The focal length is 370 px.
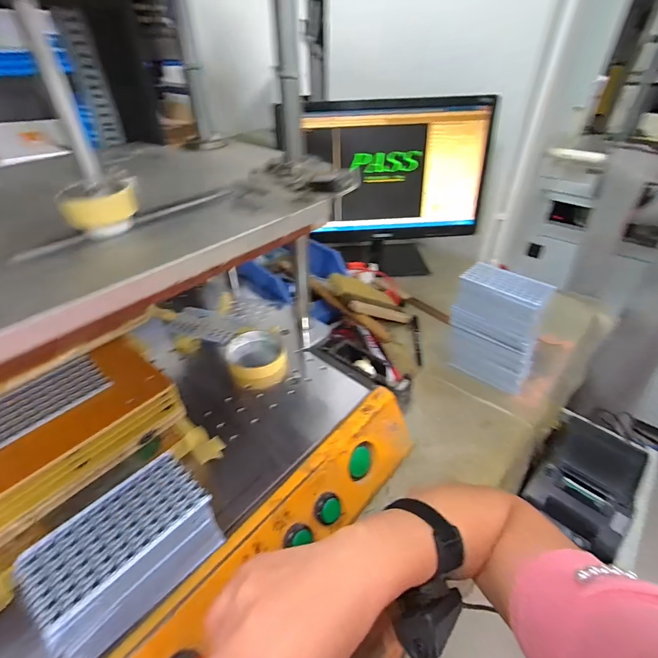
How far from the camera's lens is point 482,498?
0.37 meters

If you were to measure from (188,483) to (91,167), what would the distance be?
30.3cm

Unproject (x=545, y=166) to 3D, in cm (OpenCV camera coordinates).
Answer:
(66.9, -50.2, 113.3)

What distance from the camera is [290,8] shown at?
13.54 inches

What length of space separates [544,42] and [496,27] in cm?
17.9

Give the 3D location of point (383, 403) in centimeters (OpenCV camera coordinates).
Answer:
(6.8, 9.3, 45.6)

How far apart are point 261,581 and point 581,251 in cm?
118.0

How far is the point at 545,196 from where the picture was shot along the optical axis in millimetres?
1153

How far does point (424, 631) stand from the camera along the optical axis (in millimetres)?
267

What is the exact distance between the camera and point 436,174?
752mm

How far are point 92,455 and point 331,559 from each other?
247mm

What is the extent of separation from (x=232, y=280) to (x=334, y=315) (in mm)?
196

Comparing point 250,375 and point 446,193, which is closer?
point 250,375

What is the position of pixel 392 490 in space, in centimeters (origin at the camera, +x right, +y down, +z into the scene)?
(8.0, 20.5, 46.4)

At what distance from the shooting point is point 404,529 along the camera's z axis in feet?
0.90

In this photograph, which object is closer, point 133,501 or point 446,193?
point 133,501

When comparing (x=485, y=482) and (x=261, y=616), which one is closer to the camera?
(x=261, y=616)

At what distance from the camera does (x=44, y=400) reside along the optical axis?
34.7 cm

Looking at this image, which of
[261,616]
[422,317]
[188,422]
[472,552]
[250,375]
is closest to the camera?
[261,616]

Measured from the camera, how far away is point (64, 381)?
1.198 ft

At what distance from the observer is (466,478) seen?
455 mm

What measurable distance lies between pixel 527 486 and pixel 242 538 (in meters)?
0.50

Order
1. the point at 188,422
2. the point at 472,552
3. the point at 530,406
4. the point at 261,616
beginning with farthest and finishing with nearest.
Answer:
the point at 530,406
the point at 188,422
the point at 472,552
the point at 261,616
